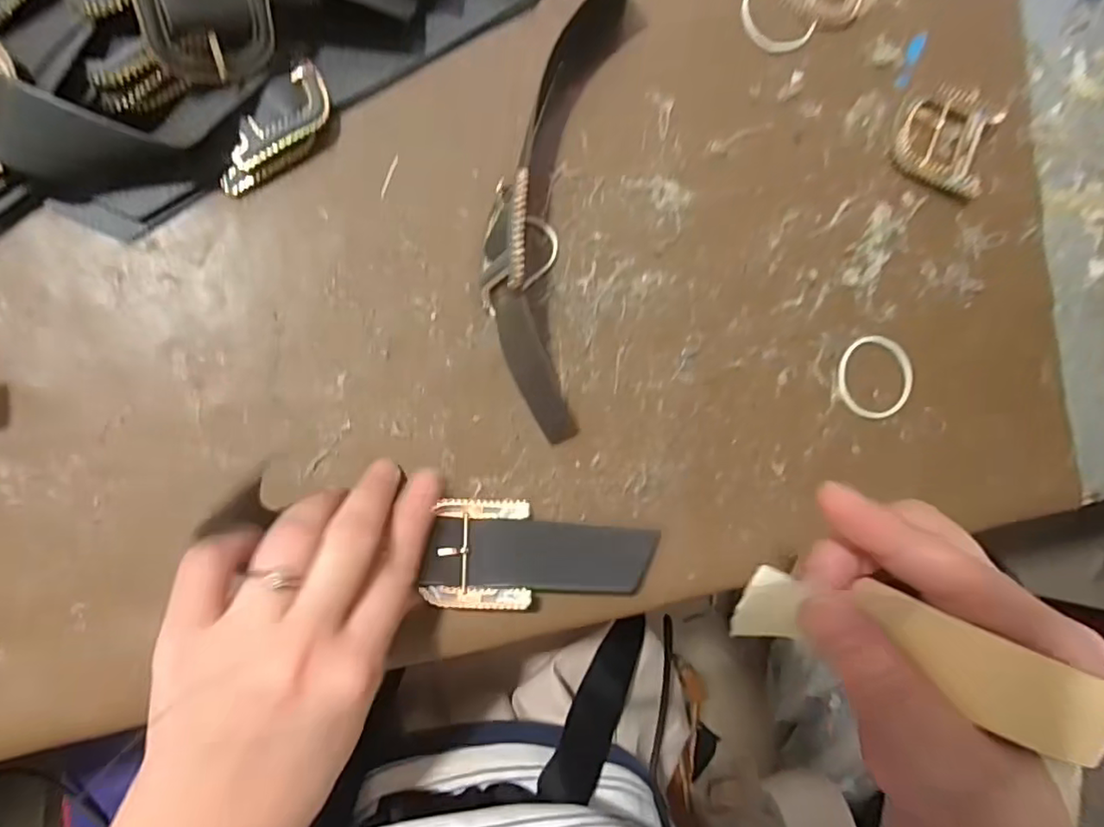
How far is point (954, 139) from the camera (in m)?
0.30
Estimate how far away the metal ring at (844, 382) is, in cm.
30.0
